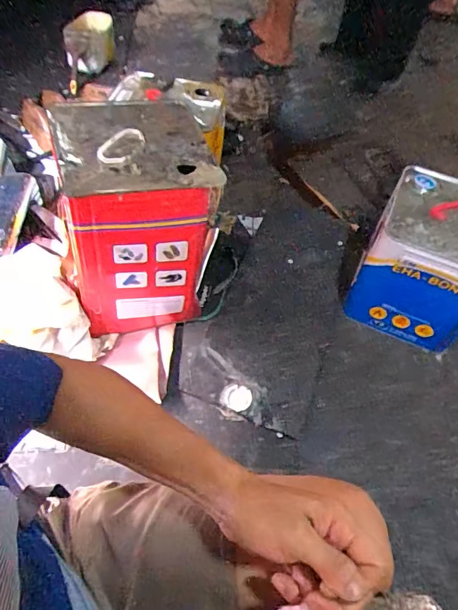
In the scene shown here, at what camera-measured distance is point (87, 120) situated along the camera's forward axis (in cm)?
70.1

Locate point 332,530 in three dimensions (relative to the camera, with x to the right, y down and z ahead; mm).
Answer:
(75, 163, 310)

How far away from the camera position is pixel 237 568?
379 mm

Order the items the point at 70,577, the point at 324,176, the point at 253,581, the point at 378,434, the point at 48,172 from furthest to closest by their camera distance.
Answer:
the point at 324,176
the point at 48,172
the point at 378,434
the point at 70,577
the point at 253,581

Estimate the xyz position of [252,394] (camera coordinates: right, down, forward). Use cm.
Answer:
(4.4, 16.8, 80.9)

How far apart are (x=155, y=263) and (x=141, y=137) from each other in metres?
0.206

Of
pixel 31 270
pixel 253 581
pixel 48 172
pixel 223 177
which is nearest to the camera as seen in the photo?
pixel 253 581

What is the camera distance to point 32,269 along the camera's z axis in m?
0.748

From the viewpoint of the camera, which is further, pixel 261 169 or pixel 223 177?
pixel 261 169

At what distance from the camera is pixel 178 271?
0.727 metres

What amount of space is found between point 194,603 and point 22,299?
0.547m

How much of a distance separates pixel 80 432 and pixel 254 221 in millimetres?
822

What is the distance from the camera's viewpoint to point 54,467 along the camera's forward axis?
2.357 feet

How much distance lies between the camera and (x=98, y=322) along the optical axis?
2.579ft

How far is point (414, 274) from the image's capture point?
2.606 feet

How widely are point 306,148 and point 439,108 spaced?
0.444 metres

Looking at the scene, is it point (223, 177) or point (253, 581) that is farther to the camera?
point (223, 177)

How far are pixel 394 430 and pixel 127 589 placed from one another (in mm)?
586

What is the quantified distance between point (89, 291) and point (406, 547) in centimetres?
68.1

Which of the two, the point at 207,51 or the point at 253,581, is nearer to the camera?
the point at 253,581

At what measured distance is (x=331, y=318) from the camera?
960mm

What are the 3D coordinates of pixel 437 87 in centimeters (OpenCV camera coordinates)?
(66.5, -69.5, 137.4)

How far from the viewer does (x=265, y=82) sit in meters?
1.610
